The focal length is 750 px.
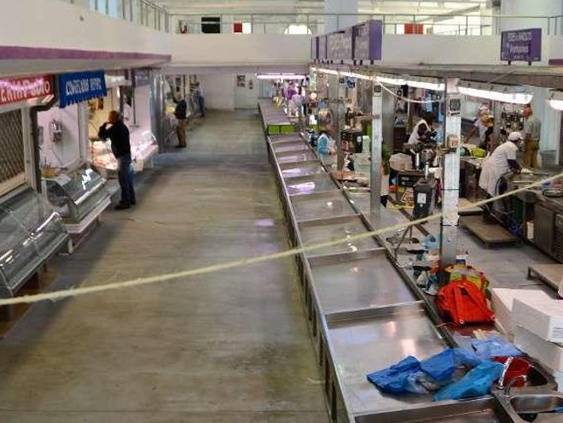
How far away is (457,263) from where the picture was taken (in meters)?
6.48

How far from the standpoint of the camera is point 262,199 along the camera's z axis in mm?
15016

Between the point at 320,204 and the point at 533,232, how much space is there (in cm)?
308

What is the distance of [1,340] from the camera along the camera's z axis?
758 cm

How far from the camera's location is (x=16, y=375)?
22.1 ft

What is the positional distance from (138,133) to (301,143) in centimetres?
421

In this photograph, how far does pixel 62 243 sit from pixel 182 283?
5.18ft

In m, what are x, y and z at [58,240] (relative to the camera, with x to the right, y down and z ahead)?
(-2.76, 0.36, 9.36)

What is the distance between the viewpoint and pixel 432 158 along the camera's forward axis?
10.4 metres

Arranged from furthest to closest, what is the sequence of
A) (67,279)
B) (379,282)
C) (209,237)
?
(209,237) → (67,279) → (379,282)

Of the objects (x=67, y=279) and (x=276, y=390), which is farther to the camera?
(x=67, y=279)

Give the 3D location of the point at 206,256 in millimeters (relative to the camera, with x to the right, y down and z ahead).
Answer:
(-1058, 641, 10650)

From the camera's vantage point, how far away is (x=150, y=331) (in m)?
7.82

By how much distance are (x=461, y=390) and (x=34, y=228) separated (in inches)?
246

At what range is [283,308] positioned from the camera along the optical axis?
27.8 ft

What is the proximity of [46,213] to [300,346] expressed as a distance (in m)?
4.14

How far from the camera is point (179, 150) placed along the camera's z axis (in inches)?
907

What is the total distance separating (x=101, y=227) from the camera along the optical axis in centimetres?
1255

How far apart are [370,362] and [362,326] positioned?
2.55 ft

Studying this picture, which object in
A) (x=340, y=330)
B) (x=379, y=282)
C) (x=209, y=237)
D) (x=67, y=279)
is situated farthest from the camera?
(x=209, y=237)

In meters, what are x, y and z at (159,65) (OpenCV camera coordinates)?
(-3.07, -3.66, 18.86)

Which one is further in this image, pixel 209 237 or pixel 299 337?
pixel 209 237

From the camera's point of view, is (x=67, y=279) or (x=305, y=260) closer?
(x=305, y=260)
